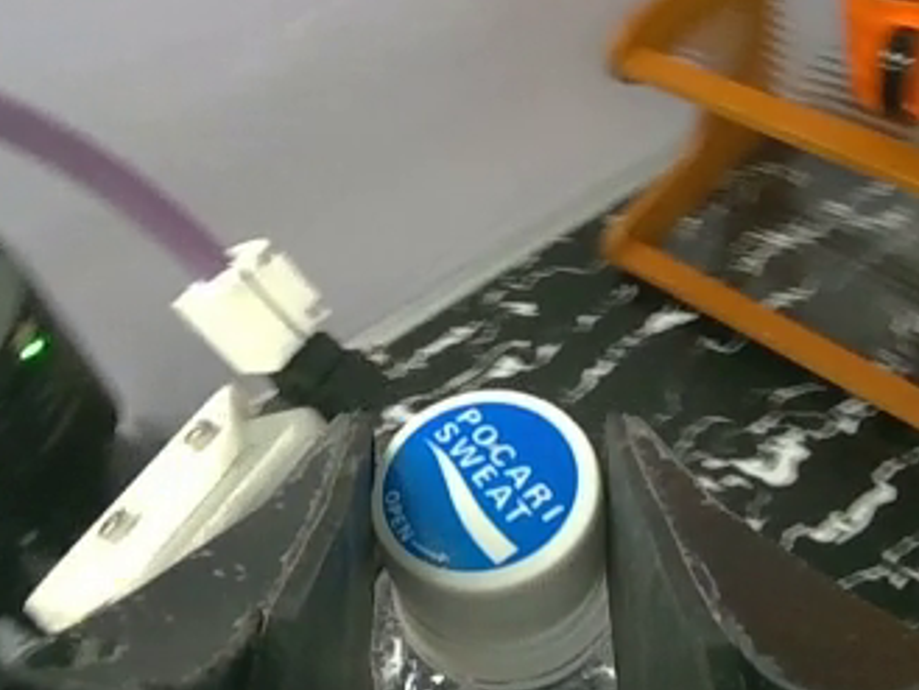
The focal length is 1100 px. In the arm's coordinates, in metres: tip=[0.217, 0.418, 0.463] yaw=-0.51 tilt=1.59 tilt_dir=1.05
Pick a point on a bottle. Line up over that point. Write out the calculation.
Bottle: at (509, 462)
Going straight down, the gripper lands at: (492, 442)
Error right in the image ~ 0.005 m
Error up in the image ~ -0.011 m
Image right, in the arm's axes = (cos(yaw), sin(yaw)) = (cos(-0.51), sin(-0.51)) = (0.873, -0.488)
Image up, in the arm's axes = (-sin(yaw), cos(yaw)) = (0.488, 0.873)
Move = error right * image right + error up * image up = 0.005 * (0.873, -0.488) + (-0.011) * (0.488, 0.873) = (-0.001, -0.012) m
Target = tip + move = (0.217, 0.418) + (-0.001, -0.012) = (0.216, 0.406) m
Distance to move = sqrt((-0.001)**2 + (-0.012)**2) = 0.012 m
Lined up before moving (within 0.02 m)? 0.012 < 0.02, so yes
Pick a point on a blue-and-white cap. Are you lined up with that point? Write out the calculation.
Blue-and-white cap: at (490, 540)
Going straight down, the gripper lands at: (492, 442)
Error right in the image ~ 0.003 m
Error up in the image ~ -0.021 m
Image right, in the arm's axes = (cos(yaw), sin(yaw)) = (cos(-0.51), sin(-0.51)) = (0.873, -0.488)
Image up, in the arm's axes = (-sin(yaw), cos(yaw)) = (0.488, 0.873)
Move = error right * image right + error up * image up = 0.003 * (0.873, -0.488) + (-0.021) * (0.488, 0.873) = (-0.008, -0.020) m
Target = tip + move = (0.217, 0.418) + (-0.008, -0.020) = (0.209, 0.398) m
Distance to move = sqrt((-0.008)**2 + (-0.020)**2) = 0.022 m
Lined up (within 0.02 m)? 0.022 >= 0.02, so no
